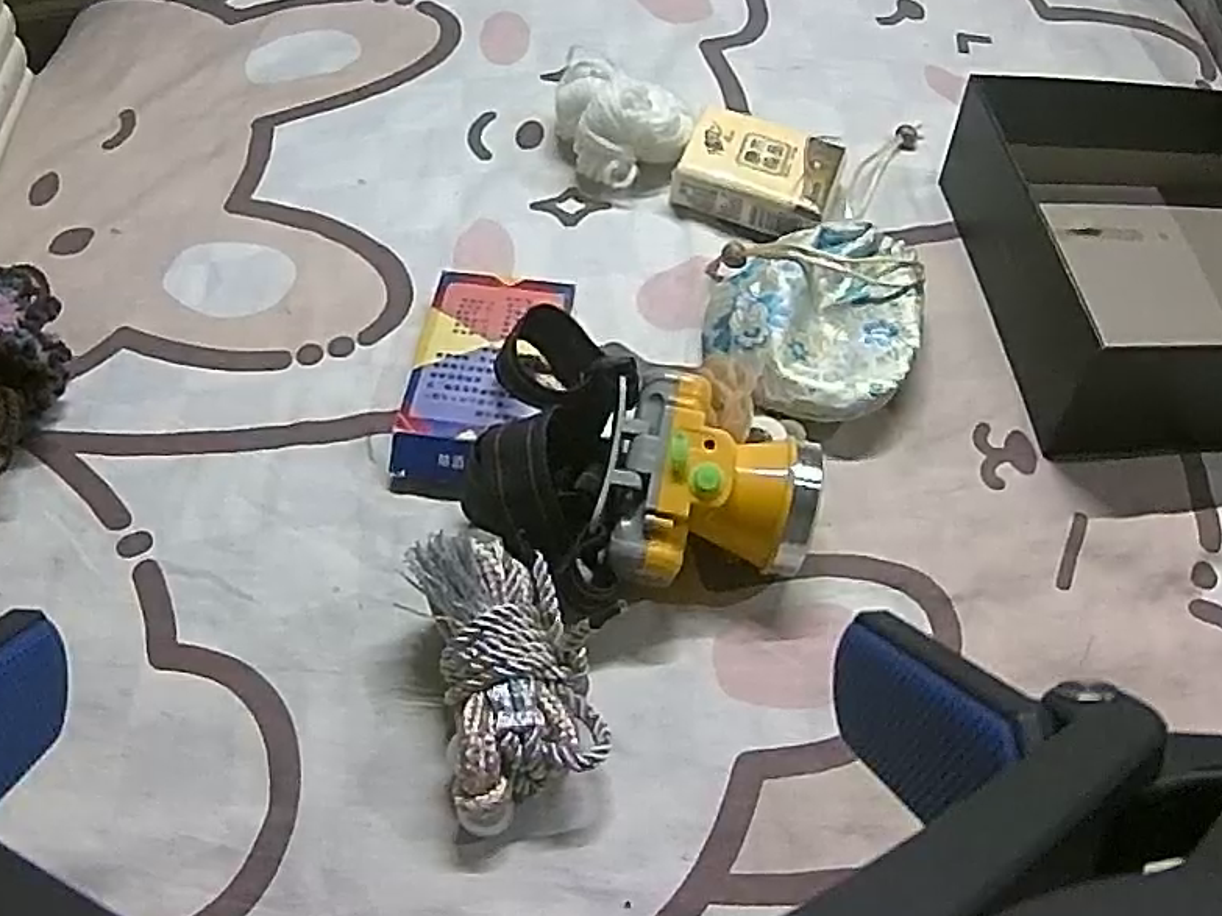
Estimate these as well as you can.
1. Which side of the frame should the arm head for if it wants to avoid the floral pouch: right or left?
left
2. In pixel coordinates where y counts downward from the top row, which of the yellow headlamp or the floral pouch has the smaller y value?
the floral pouch
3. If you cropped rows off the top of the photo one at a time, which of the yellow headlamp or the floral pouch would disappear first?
the floral pouch
